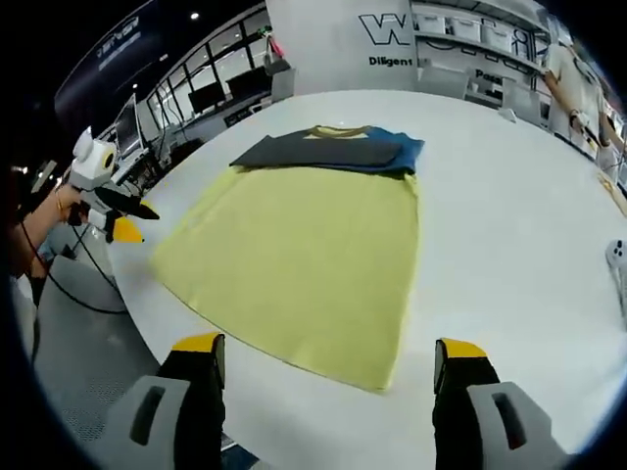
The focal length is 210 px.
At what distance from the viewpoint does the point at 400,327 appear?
0.139 meters

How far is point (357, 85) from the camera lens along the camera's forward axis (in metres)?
1.962

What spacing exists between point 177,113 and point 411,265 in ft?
20.054

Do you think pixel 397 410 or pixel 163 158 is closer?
pixel 397 410

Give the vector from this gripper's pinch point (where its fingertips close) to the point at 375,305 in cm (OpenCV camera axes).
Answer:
(2.9, -0.8, 2.7)

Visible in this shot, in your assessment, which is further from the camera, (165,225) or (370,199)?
(165,225)

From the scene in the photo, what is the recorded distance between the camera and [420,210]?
21.3cm

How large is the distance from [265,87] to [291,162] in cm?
299.1

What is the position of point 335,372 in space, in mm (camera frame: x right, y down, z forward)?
(8, 90, 127)

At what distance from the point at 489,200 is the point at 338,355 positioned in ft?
0.849

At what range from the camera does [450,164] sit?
0.869 ft

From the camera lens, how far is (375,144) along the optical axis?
323mm

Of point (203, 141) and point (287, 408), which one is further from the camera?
point (203, 141)

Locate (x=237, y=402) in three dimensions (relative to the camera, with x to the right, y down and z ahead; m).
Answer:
(-0.069, 0.124, 0.117)

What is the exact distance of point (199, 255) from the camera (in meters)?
0.231

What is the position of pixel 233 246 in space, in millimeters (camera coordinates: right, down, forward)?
(-108, 1, 228)

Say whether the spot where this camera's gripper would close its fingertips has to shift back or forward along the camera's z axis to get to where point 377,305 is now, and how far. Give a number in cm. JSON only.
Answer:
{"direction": "forward", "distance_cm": 2.7}

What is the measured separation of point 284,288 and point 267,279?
21 millimetres

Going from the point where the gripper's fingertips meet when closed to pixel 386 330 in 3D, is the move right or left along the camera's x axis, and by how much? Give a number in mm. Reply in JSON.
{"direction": "right", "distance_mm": 34}

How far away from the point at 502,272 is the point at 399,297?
11.2cm

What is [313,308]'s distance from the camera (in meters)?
0.163

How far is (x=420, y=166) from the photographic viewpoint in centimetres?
26.9

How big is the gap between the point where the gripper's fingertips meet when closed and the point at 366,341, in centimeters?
2.6

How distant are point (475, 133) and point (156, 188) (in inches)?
36.46

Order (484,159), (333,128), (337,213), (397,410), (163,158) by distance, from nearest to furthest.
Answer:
(397,410), (337,213), (484,159), (333,128), (163,158)

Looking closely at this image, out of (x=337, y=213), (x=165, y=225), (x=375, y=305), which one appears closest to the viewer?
(x=375, y=305)

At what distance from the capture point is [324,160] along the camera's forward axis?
0.312m
